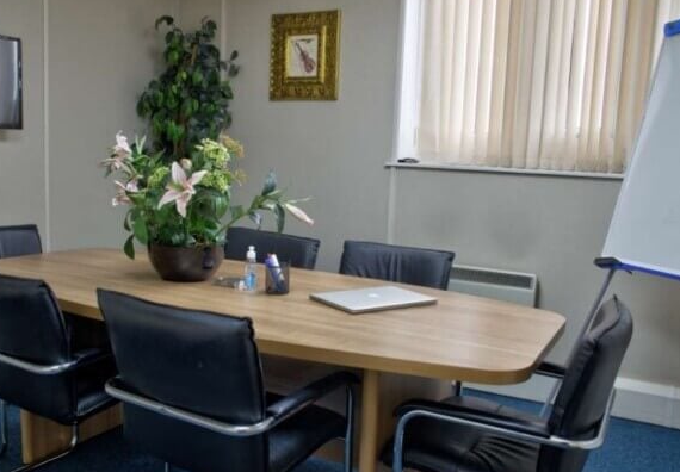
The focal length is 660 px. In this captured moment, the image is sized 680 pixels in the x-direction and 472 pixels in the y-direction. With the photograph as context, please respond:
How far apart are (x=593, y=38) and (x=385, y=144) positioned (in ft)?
4.11

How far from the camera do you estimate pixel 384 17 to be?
3.93 m

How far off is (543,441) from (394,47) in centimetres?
285

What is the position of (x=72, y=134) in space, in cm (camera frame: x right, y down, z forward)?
(-162, -62, 396)

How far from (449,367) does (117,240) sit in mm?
3290

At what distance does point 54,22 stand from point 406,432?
3.19m

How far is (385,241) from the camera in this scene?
405cm

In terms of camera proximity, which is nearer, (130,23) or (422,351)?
(422,351)

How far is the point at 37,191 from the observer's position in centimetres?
378

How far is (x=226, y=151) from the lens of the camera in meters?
2.39

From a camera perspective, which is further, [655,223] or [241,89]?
[241,89]

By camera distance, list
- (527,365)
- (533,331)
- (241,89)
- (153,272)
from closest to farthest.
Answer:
1. (527,365)
2. (533,331)
3. (153,272)
4. (241,89)

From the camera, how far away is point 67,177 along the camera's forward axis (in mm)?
3948

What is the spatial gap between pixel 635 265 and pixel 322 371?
118 centimetres

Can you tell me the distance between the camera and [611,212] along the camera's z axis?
343 centimetres

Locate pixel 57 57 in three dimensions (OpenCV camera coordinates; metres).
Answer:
(-1.65, -1.04, 3.83)

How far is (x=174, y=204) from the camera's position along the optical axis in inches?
93.5

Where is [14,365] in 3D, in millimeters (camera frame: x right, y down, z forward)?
(-997, 397, 1981)

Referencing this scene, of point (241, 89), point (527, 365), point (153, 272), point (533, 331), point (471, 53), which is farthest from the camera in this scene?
point (241, 89)

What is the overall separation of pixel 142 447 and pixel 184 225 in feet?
2.85

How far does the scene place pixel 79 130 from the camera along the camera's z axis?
4.01 m

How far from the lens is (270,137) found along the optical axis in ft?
14.4

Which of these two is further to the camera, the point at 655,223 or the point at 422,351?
the point at 655,223
